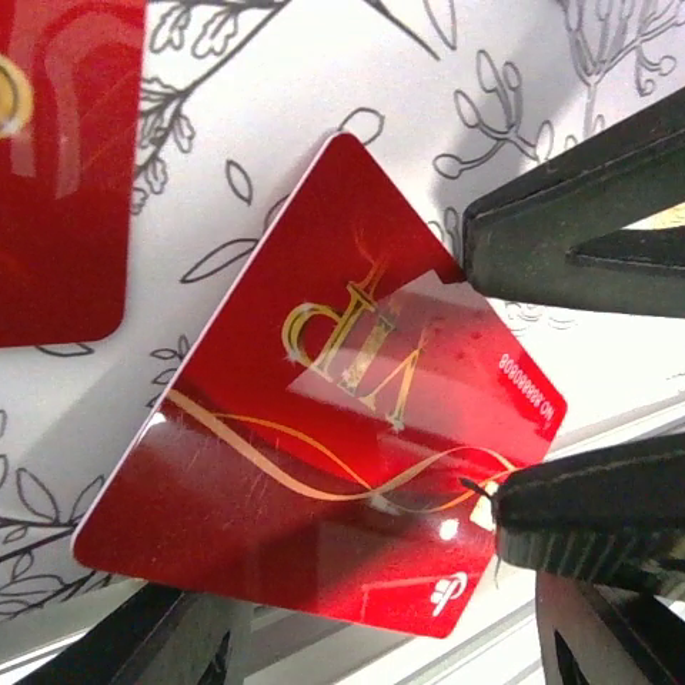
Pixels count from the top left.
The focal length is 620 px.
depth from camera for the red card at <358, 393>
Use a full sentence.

From the look of it, the red card at <358, 393> is 8.4 centimetres from the camera.

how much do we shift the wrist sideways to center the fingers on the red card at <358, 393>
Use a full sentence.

Measured left/right from the fingertips, the red card at <358, 393> sits 0.5 centimetres left.

